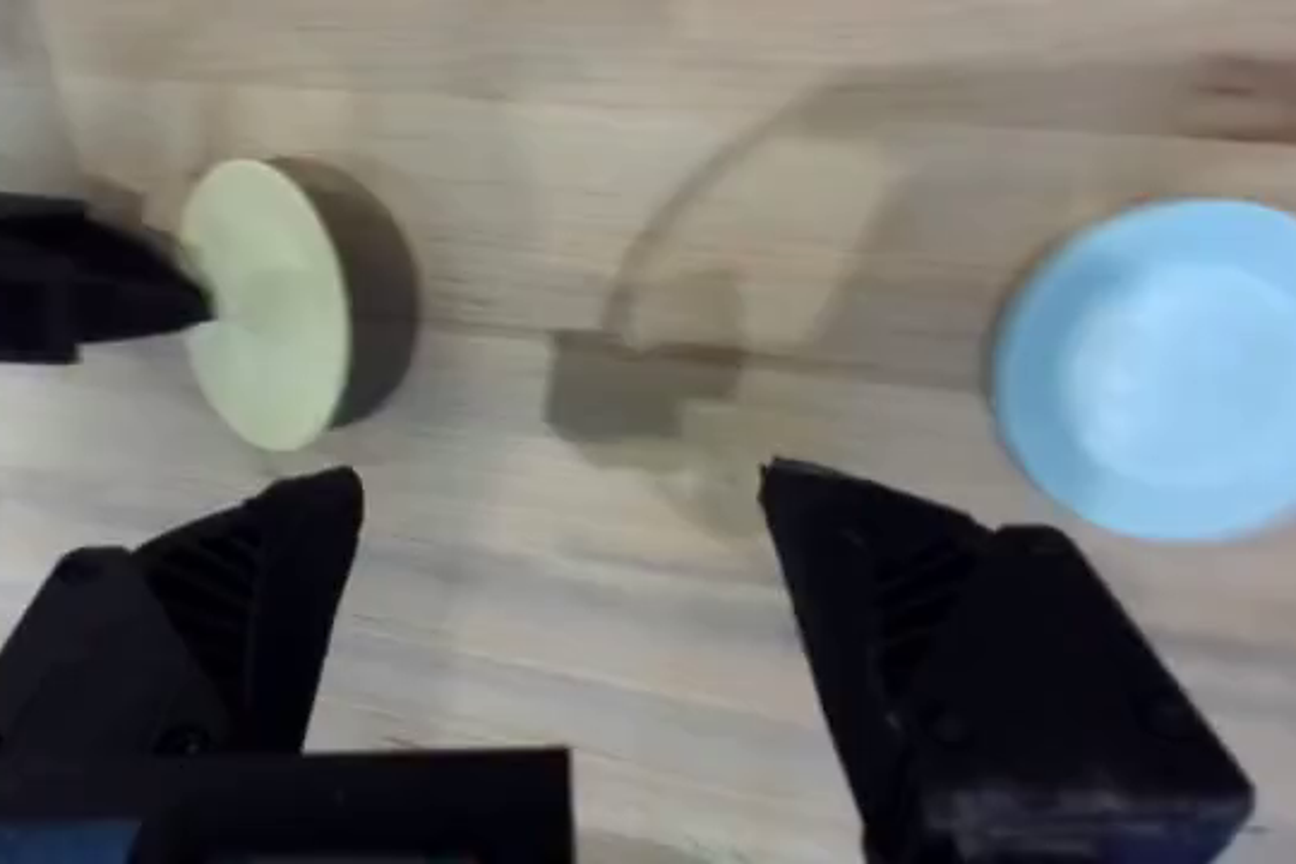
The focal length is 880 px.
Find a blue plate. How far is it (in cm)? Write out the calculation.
Pixel: (1167, 361)
Endpoints: (1149, 205), (1149, 538)
Size in the image = 538 - 205 = 333 px
Physical size ~ 11.4 cm
Distance = focal length * physical size / size in the image = 880 * 11.4 / 333 = 30.1 cm
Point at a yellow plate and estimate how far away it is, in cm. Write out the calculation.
Pixel: (270, 303)
Endpoints: (259, 162), (273, 450)
Size in the image = sqrt((273 - 259)**2 + (450 - 162)**2) = 288 px
Physical size ~ 11.4 cm
Distance = focal length * physical size / size in the image = 880 * 11.4 / 288 = 34.8 cm
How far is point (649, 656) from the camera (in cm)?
37.4
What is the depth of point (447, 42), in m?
0.332
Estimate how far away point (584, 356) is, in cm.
34.9
